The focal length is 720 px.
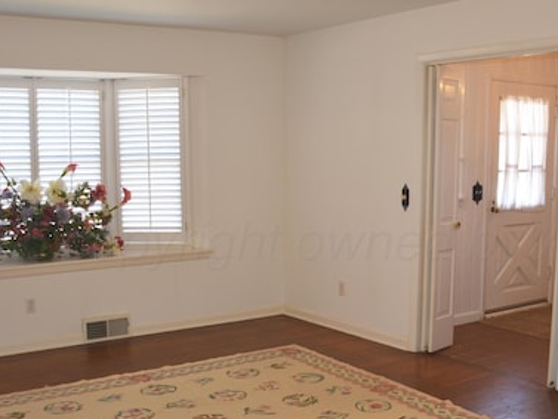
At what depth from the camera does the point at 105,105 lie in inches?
246

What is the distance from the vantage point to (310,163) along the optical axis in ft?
21.1

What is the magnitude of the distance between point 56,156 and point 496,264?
4073 mm

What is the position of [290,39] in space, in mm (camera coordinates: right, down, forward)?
(105, -1532, 6563)

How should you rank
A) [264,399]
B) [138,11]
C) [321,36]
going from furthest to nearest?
[321,36]
[138,11]
[264,399]

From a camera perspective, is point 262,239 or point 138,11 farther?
point 262,239

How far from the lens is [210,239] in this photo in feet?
20.9

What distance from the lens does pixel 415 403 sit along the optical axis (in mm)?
4314

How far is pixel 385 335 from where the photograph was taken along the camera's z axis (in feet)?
18.7

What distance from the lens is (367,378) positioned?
4.79 m

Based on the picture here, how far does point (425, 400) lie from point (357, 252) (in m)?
1.82

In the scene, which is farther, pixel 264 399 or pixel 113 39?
pixel 113 39

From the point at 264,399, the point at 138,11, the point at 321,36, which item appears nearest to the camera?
the point at 264,399

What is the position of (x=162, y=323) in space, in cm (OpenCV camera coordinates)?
(-101, 98, 613)

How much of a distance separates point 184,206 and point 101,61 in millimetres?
1424

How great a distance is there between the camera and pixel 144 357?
17.5ft

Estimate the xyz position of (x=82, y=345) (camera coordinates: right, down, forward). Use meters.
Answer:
(-1.57, 1.09, 5.67)

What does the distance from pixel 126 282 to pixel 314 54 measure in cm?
253

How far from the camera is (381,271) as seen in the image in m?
5.74

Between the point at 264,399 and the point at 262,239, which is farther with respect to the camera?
the point at 262,239

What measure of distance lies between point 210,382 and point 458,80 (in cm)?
293

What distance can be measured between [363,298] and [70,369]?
239 centimetres

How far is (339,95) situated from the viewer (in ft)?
19.9
